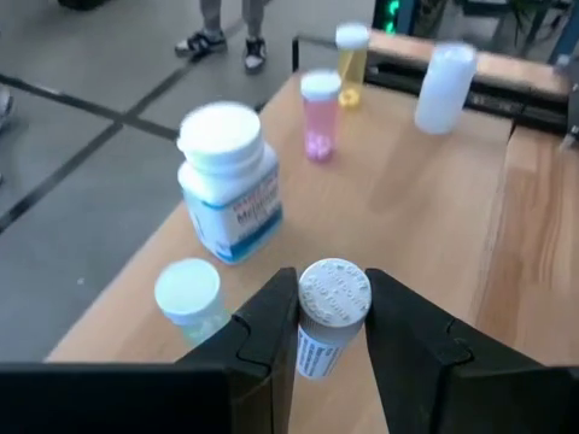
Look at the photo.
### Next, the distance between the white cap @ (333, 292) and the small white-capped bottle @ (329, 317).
0.6 centimetres

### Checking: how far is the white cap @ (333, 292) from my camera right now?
9.2 centimetres

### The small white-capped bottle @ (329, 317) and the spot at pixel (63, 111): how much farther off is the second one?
193.9 centimetres

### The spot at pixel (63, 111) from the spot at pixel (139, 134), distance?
49.0 centimetres

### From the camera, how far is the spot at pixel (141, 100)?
205.6 centimetres

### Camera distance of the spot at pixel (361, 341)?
20.6 centimetres

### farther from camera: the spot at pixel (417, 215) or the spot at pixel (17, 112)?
the spot at pixel (17, 112)

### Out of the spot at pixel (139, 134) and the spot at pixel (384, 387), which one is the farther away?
the spot at pixel (139, 134)

